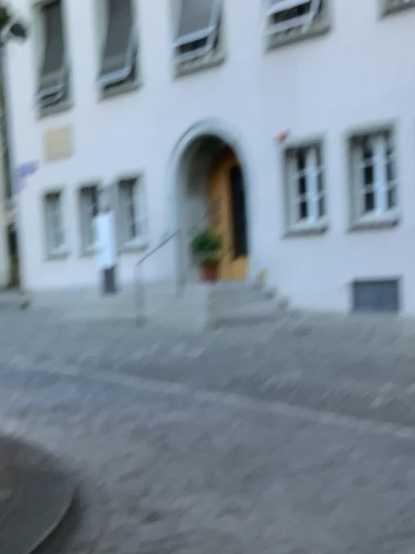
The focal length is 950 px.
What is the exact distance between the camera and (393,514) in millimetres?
4406

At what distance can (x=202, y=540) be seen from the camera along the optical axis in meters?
3.98

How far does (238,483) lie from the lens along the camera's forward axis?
16.1 feet

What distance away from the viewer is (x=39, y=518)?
4.03 meters
